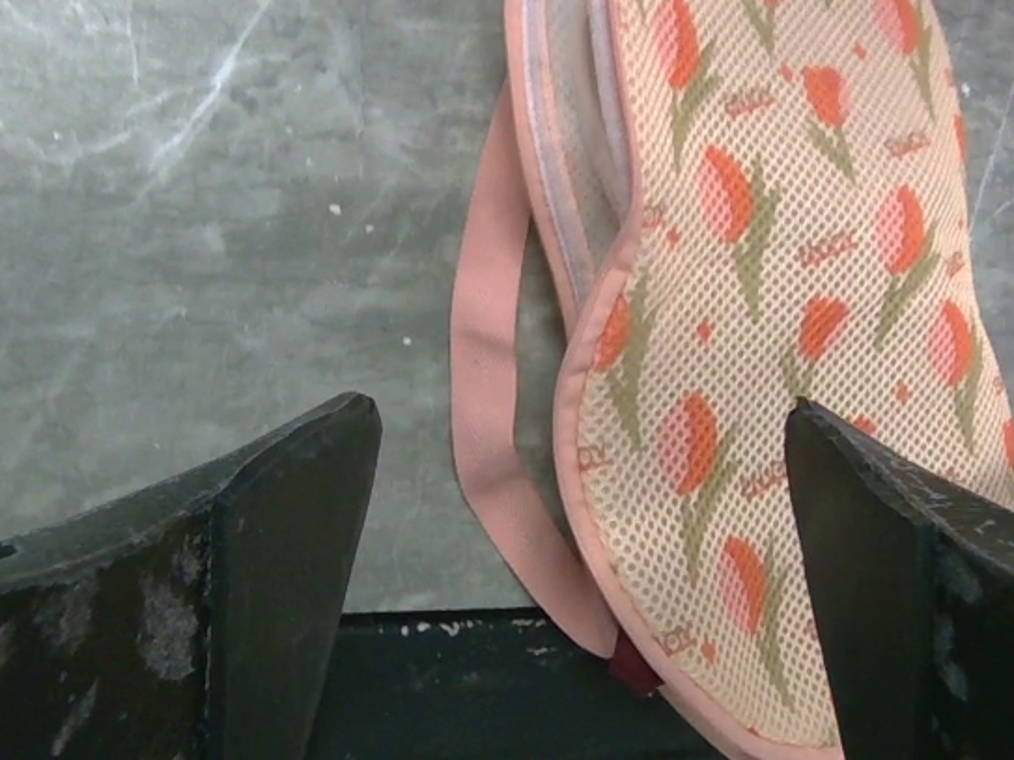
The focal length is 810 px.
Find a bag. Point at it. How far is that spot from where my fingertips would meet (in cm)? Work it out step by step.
Where the fingertips would meet: at (579, 412), depth ≈ 14.9 cm
Bag: at (727, 148), depth ≈ 24.4 cm
Ahead = object depth - fingertip depth = 24.4 - 14.9 = 9.5 cm
Right of the fingertips ≈ 4.1 cm
Down from the fingertips ≈ -6.8 cm
Total distance = √(ahead² + right² + down²) = √(9.5² + 4.1² + (-6.8)²) = 12.4 cm
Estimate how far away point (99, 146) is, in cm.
21.3
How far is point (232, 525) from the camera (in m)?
0.093
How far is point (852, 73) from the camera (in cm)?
27.5
